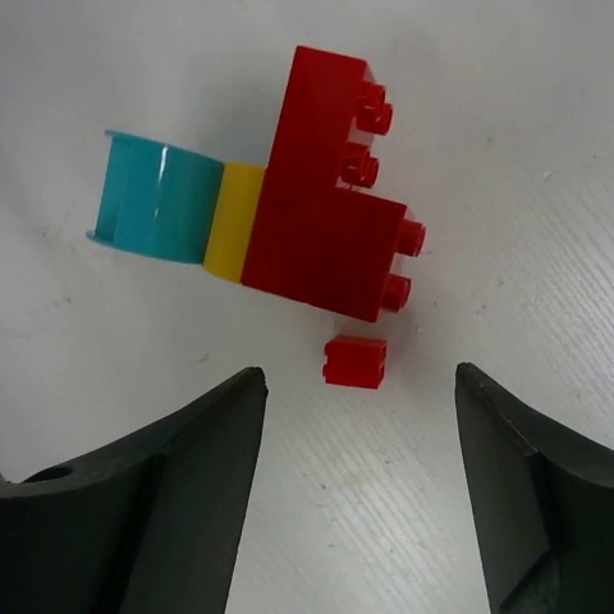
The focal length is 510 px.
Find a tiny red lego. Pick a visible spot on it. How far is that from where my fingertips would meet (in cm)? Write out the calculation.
Where the fingertips would meet: at (359, 376), depth ≈ 14.9 cm
Tiny red lego: at (356, 358), depth ≈ 18.0 cm
Ahead = object depth − fingertip depth = 18.0 − 14.9 = 3.1 cm
Right of the fingertips ≈ -0.2 cm
Down from the fingertips ≈ -0.2 cm
Distance = √(ahead² + right² + down²) = √(3.1² + (-0.2)² + (-0.2)²) = 3.1 cm
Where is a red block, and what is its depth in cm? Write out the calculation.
Location: (328, 239)
Opposite edges: (319, 305), (375, 82)
Size in pixels = √((375 − 319)² + (305 − 82)²) = 230 px
Physical size ≈ 5.9 cm
Distance = focal length × physical size / size in pixels = 510 × 5.9 / 230 = 13.1 cm
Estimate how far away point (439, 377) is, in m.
0.191
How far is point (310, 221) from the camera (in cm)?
13.0
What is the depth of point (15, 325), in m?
0.218
